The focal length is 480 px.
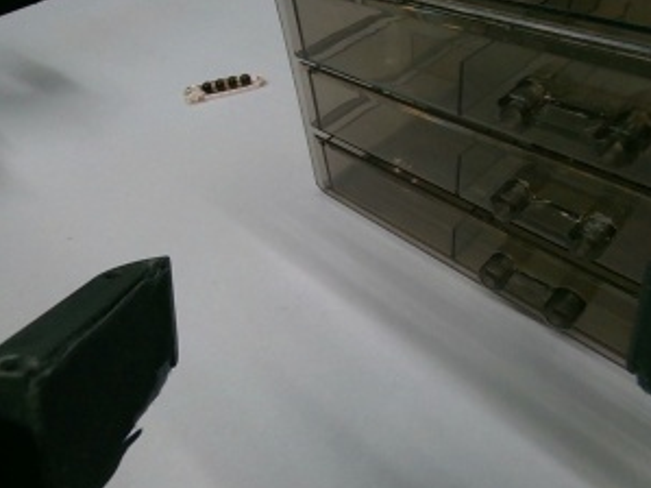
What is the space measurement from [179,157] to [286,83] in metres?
0.090

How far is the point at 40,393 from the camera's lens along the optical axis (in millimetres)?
55

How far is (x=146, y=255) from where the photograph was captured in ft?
0.759

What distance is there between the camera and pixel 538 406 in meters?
0.150

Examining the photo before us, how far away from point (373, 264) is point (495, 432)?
8.2cm

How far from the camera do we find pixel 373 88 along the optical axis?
0.553 ft

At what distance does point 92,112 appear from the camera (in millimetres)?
339

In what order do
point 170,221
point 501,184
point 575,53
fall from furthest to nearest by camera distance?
point 170,221, point 501,184, point 575,53

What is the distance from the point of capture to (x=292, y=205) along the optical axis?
23.6 centimetres

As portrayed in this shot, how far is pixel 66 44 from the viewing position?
439mm

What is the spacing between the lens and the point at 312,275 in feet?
0.670

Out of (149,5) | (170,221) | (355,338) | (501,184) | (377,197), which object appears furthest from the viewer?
(149,5)

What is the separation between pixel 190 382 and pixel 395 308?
83mm

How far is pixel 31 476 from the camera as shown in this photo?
0.055 m

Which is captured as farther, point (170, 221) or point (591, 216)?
point (170, 221)

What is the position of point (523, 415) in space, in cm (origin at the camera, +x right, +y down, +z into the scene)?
(6.4, 5.5, 14.9)

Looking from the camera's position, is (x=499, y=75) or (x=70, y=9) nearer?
(x=499, y=75)

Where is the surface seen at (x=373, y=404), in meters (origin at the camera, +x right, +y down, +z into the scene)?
(0.017, 0.055, 0.162)

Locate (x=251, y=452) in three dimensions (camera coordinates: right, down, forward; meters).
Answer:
(-0.024, 0.069, 0.159)

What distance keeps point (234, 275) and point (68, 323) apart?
15.0cm

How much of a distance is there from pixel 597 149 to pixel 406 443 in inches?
4.09

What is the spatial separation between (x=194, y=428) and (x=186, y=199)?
0.414ft

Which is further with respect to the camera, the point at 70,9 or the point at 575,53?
the point at 70,9
